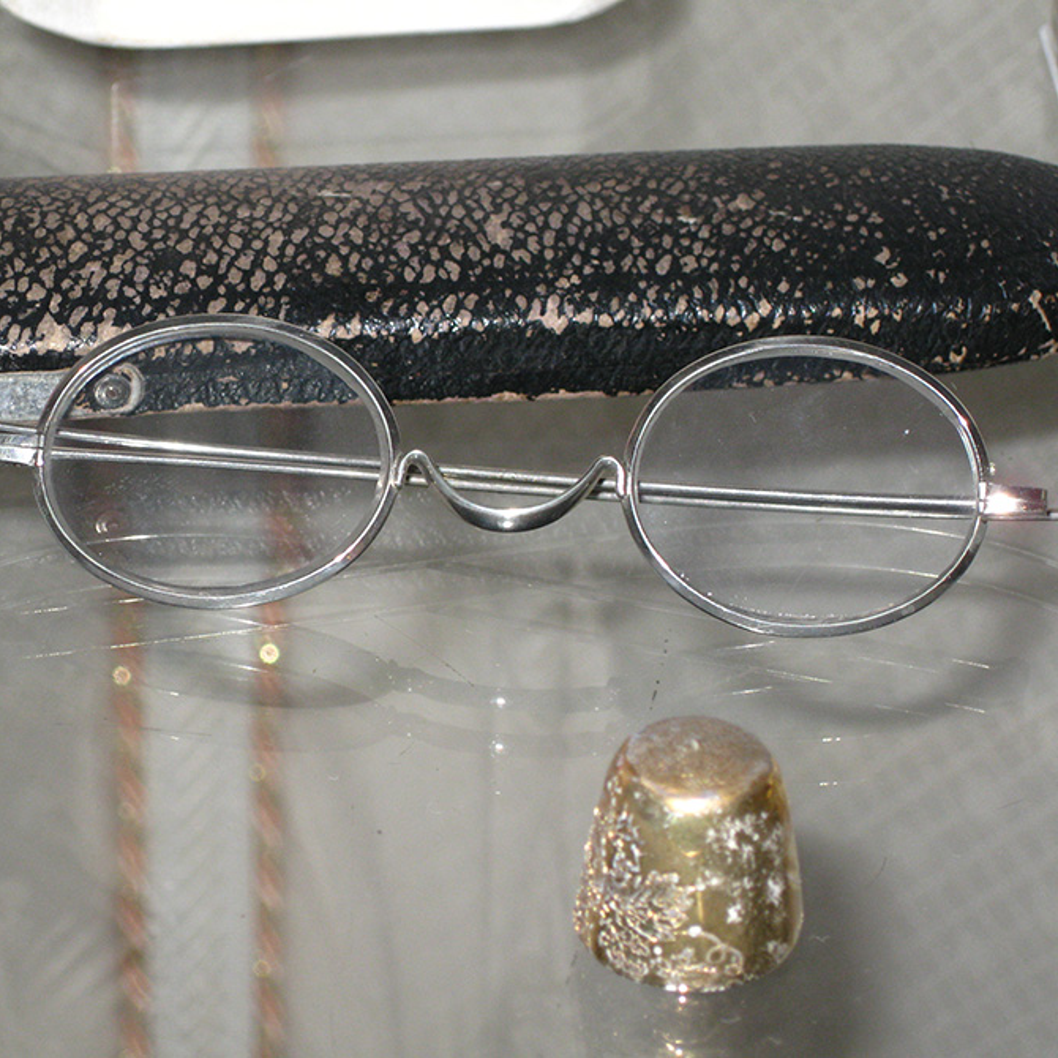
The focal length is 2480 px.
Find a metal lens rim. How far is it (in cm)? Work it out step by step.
Location: (826, 354)
Opposite edges: (627, 474), (987, 480)
Apparent span = sqrt((987 - 627)^2 + (480 - 474)^2) = 360 px
Actual span: about 3.8 cm
Depth = focal length * actual span / apparent span = 2480 * 3.8 / 360 = 26.2 cm
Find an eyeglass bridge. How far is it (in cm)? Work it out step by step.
Location: (517, 483)
Opposite edges: (395, 487), (624, 493)
Apparent span = sqrt((624 - 395)^2 + (493 - 487)^2) = 229 px
Actual span: about 2.4 cm
Depth = focal length * actual span / apparent span = 2480 * 2.4 / 229 = 26.0 cm
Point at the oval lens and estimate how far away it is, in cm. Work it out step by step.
Location: (806, 485)
Opposite edges: (632, 472), (979, 498)
Apparent span = sqrt((979 - 632)^2 + (498 - 472)^2) = 348 px
Actual span: about 3.8 cm
Depth = focal length * actual span / apparent span = 2480 * 3.8 / 348 = 27.1 cm
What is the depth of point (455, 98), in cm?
35.4
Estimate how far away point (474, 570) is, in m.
0.28
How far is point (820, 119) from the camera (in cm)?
34.4
